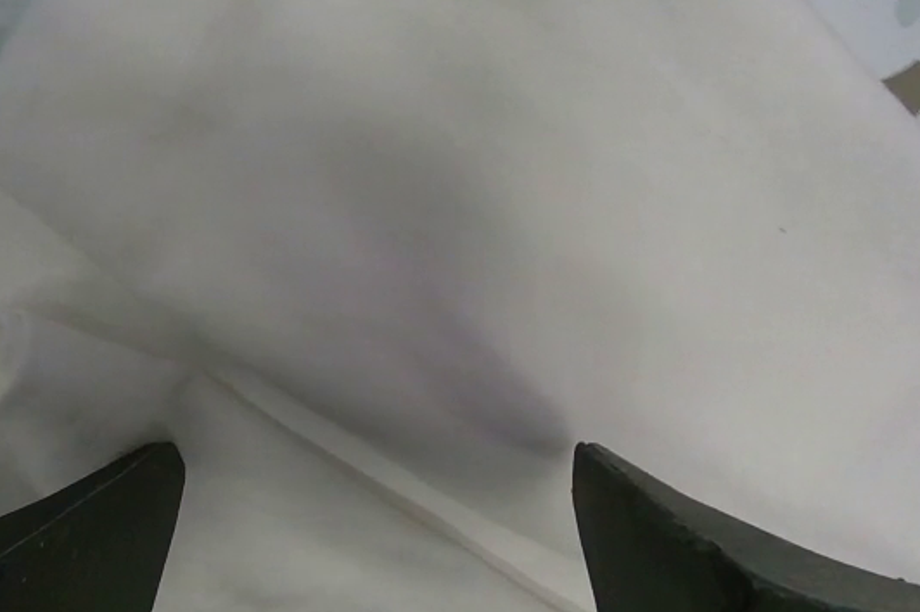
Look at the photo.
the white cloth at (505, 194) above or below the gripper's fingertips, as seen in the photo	above
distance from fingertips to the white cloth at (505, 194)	2.5 in
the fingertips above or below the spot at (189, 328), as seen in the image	below
